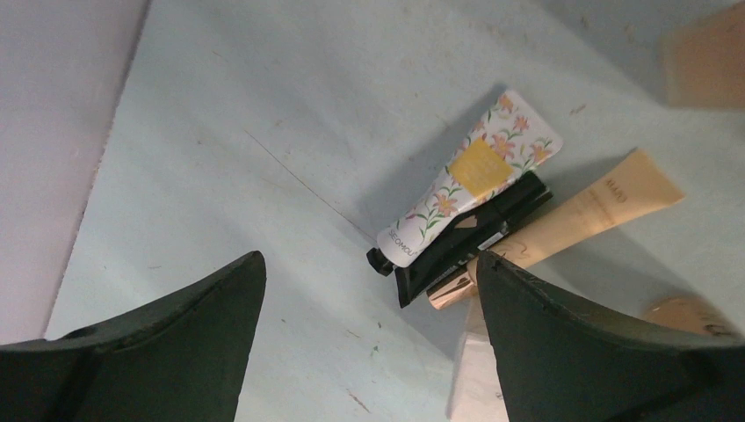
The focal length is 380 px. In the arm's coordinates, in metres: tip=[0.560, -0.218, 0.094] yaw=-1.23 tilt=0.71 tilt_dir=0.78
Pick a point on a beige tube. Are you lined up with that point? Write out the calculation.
Beige tube: pixel (581, 215)
Spot straight below the gripper: (405, 223)
Offset right in the picture ≈ 0.082 m
Offset up in the picture ≈ 0.009 m
Picture right, in the arm's axes = (cos(yaw), sin(yaw)) = (cos(-1.23), sin(-1.23)) = (0.334, -0.942)
Picture up, in the arm's axes = (-sin(yaw), cos(yaw)) = (0.942, 0.334)
Move = offset right × picture right + offset up × picture up = 0.082 × (0.334, -0.942) + 0.009 × (0.942, 0.334) = (0.036, -0.074) m
New position = tip + move = (0.560, -0.218) + (0.036, -0.074) = (0.596, -0.292) m
Distance to move = √(0.036² + (-0.074)²) = 0.082 m
Lined up (within 0.02 m)? 0.082 ≥ 0.02, so no
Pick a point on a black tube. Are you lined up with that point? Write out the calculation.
Black tube: pixel (474, 238)
Spot straight below the gripper: (405, 223)
Offset right in the picture ≈ 0.035 m
Offset up in the picture ≈ -0.007 m
Picture right, in the arm's axes = (cos(yaw), sin(yaw)) = (cos(-1.23), sin(-1.23)) = (0.334, -0.942)
Picture up, in the arm's axes = (-sin(yaw), cos(yaw)) = (0.942, 0.334)
Move = offset right × picture right + offset up × picture up = 0.035 × (0.334, -0.942) + (-0.007) × (0.942, 0.334) = (0.005, -0.035) m
New position = tip + move = (0.560, -0.218) + (0.005, -0.035) = (0.565, -0.253) m
Distance to move = √(0.005² + (-0.035)²) = 0.035 m
Lined up (within 0.02 m)? 0.035 ≥ 0.02, so no
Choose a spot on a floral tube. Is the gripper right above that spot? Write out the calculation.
Floral tube: pixel (465, 190)
Spot straight below the gripper: (405, 223)
Offset right in the picture ≈ 0.028 m
Offset up in the picture ≈ 0.017 m
Picture right, in the arm's axes = (cos(yaw), sin(yaw)) = (cos(-1.23), sin(-1.23)) = (0.334, -0.942)
Picture up, in the arm's axes = (-sin(yaw), cos(yaw)) = (0.942, 0.334)
Move = offset right × picture right + offset up × picture up = 0.028 × (0.334, -0.942) + 0.017 × (0.942, 0.334) = (0.025, -0.021) m
New position = tip + move = (0.560, -0.218) + (0.025, -0.021) = (0.585, -0.239) m
Distance to move = √(0.025² + (-0.021)²) = 0.033 m
Lined up (within 0.02 m)? 0.033 ≥ 0.02, so no
